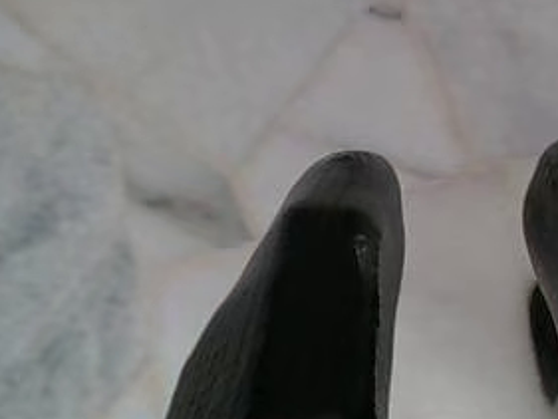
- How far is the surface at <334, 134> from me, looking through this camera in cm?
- 70.3 cm.
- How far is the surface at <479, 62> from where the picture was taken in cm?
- 68.0 cm.
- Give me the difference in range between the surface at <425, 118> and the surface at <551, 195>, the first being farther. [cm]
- 59.6 cm.
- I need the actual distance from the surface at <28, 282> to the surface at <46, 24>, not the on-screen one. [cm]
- 23.7 cm.
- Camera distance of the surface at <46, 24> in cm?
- 78.4 cm.
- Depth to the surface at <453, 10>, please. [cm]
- 68.7 cm.
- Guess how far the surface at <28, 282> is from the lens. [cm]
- 75.6 cm.
